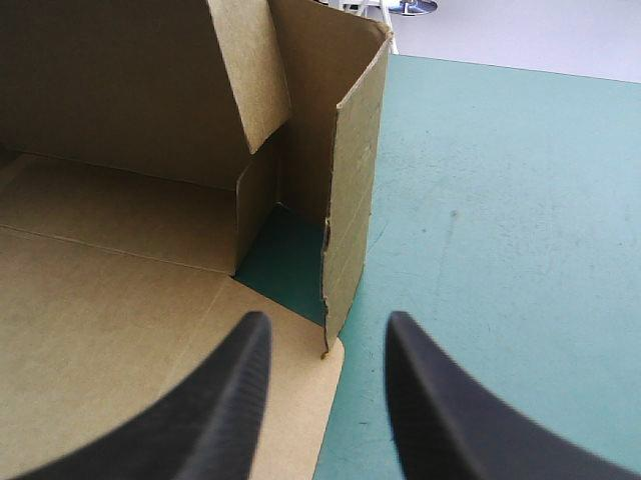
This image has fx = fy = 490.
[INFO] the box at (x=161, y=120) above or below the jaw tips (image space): above
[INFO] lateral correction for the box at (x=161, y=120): left
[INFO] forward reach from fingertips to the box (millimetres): 270
